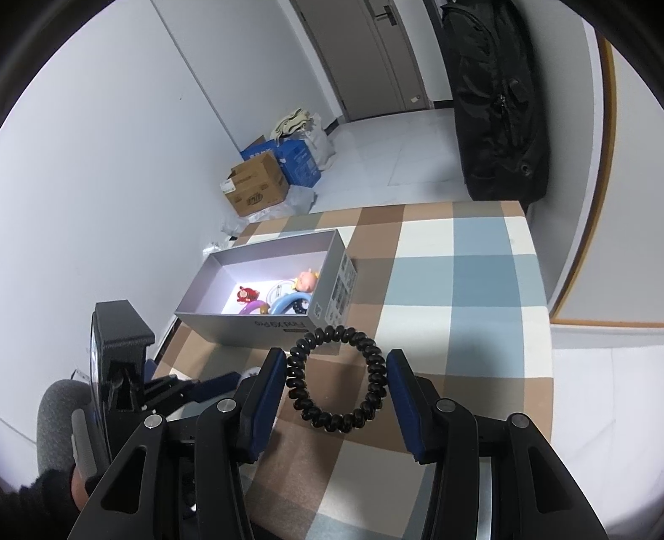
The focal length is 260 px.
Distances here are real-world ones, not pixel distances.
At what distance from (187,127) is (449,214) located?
4.116 ft

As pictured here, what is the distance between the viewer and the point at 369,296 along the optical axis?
0.249 meters

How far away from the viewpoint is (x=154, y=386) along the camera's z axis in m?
0.176

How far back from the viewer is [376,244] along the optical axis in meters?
0.300

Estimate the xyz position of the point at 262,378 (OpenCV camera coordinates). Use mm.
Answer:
(-26, 40, 89)

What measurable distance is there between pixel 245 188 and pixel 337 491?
1.207 metres

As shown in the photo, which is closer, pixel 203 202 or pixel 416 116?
pixel 203 202

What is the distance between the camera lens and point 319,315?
194 mm

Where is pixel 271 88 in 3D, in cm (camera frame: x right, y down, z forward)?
(-43.1, -128.7, 147.5)

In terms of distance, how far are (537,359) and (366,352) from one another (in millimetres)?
138

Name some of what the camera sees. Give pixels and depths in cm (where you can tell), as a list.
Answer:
- black spiral hair tie (298, 366)
- table (478, 290): 20.3 cm
- tall black bag (495, 100): 26.8 cm

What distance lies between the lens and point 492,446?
0.176 ft

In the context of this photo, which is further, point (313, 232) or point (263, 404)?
point (313, 232)

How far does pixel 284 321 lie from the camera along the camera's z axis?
0.191 metres

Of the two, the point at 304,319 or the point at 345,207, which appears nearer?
the point at 304,319

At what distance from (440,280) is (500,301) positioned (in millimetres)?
61

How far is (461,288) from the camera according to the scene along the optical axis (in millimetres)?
213

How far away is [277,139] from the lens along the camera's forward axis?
1.231 m
